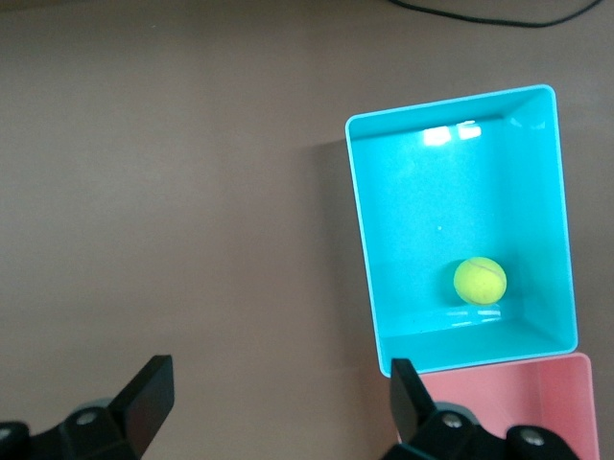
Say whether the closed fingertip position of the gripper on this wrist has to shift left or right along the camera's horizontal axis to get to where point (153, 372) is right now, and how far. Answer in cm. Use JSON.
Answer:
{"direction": "left", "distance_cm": 4.5}

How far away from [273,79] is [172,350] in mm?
430

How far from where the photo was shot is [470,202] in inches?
20.94

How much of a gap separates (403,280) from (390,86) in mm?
277

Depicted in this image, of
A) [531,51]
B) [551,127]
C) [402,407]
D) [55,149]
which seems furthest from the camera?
[55,149]

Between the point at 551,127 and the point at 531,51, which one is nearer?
the point at 551,127

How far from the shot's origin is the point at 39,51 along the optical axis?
0.529 meters

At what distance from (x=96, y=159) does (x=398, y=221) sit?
0.451 metres

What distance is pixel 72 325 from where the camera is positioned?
0.566 meters

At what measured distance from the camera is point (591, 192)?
0.523m

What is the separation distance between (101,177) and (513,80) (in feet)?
1.991

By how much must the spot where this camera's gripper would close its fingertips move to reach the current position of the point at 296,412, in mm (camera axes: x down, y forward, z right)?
(219, 405, -8)

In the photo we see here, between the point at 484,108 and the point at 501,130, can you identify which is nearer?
the point at 484,108

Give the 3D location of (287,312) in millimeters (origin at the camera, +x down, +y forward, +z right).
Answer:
(121, 554, -33)

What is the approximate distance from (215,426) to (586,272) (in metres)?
0.603

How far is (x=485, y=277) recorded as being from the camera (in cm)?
48.7

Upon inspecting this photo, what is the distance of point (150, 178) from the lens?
54.1cm

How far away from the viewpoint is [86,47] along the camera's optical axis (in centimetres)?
52.6

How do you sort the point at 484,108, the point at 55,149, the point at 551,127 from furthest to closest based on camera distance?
the point at 55,149
the point at 484,108
the point at 551,127

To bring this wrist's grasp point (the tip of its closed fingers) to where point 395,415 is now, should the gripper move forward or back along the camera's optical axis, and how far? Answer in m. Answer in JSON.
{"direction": "back", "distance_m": 0.027}

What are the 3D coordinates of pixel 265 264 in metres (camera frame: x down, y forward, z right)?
(0.049, 0.548, -0.065)

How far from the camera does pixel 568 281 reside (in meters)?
0.444

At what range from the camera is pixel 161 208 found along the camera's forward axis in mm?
545

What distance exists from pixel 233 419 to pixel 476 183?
509 mm

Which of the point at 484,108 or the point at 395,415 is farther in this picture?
the point at 484,108

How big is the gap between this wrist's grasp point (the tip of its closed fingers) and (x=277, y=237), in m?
0.385

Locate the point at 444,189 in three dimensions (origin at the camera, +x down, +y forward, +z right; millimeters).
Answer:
(-61, 531, 194)
